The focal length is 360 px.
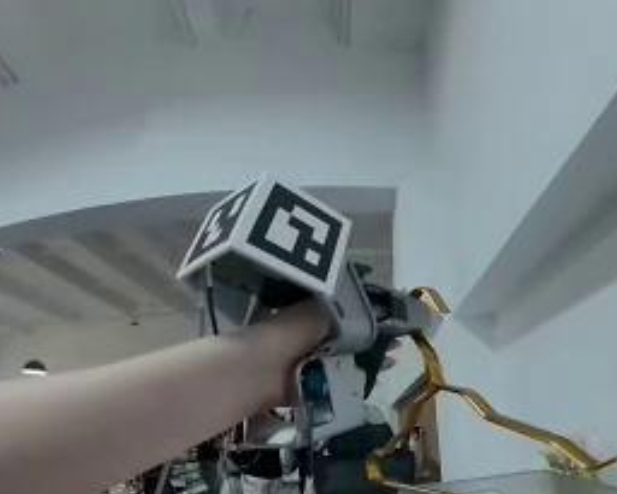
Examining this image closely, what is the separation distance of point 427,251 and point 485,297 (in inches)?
15.69

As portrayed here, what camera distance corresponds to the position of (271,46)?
86.75 inches

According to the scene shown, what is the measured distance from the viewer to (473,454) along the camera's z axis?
3.314ft

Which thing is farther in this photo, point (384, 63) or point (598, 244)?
point (384, 63)

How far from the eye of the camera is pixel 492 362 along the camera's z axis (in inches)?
45.15

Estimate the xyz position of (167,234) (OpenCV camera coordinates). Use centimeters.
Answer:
(-169.7, -18.4, 473.0)

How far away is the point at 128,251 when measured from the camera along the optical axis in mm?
5101

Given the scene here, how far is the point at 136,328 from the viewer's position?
21.544 feet

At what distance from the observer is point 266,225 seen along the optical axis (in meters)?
0.207

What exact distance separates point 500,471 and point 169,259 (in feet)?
16.457

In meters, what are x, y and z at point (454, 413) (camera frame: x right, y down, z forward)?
(0.485, 0.574, 1.108)

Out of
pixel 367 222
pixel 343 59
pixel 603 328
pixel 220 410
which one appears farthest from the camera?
pixel 367 222

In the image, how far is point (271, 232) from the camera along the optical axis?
0.206 metres

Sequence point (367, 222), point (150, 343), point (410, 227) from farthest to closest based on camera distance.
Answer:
point (150, 343)
point (367, 222)
point (410, 227)

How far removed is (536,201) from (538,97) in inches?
7.76

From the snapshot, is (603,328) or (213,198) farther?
(213,198)

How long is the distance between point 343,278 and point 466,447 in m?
1.150

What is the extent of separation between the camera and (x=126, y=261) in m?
5.320

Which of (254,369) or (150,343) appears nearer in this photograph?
(254,369)

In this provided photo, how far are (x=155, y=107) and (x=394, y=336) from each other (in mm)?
2238

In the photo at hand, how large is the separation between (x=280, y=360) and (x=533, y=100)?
68.0 centimetres

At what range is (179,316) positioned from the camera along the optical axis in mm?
6564

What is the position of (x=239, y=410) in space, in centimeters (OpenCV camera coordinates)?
(-4.3, 8.9, 20.2)
